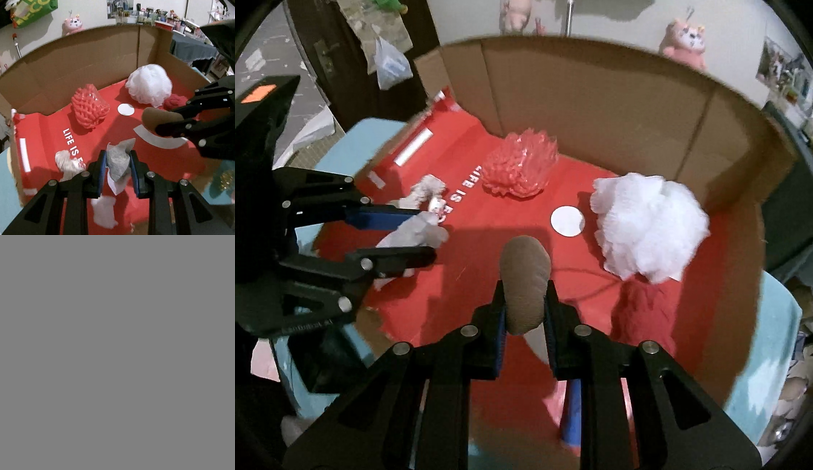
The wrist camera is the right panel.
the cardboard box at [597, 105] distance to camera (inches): 6.6
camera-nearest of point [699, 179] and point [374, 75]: point [699, 179]
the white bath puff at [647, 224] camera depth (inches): 5.1
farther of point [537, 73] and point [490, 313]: point [537, 73]
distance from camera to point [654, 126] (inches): 5.9
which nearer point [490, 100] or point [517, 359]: point [517, 359]
